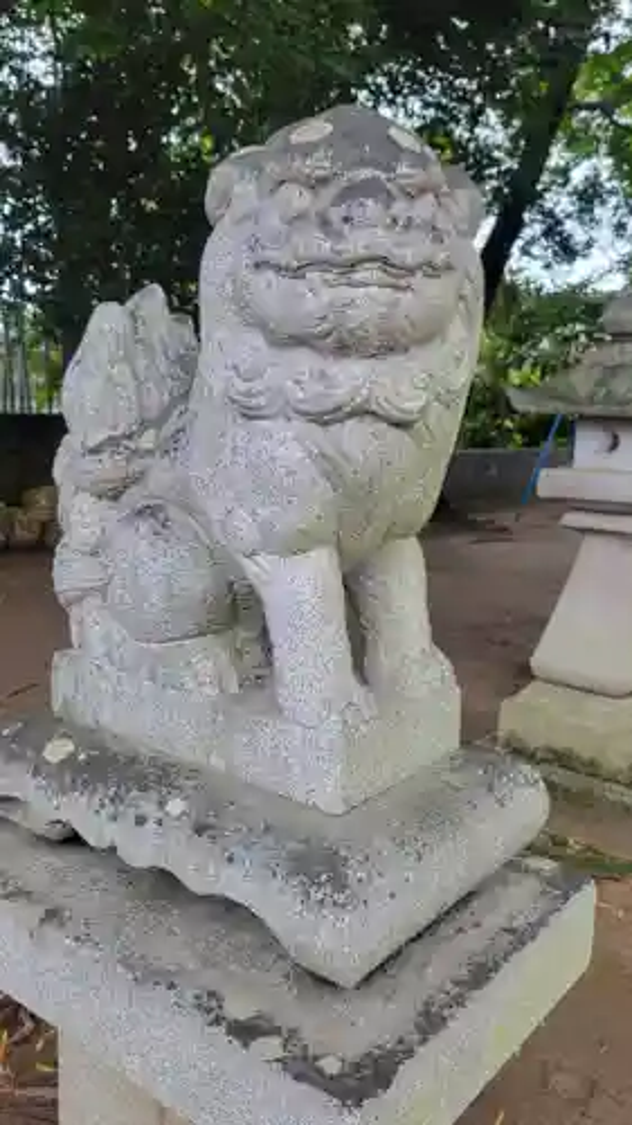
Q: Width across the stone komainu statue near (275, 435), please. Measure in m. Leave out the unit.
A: 0.39
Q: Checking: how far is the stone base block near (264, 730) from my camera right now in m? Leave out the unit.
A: 1.63
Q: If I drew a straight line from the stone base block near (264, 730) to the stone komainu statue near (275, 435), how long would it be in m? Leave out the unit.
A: 0.31
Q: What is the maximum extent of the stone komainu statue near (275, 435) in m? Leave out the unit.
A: 0.67
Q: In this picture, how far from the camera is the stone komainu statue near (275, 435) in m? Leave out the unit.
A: 1.55
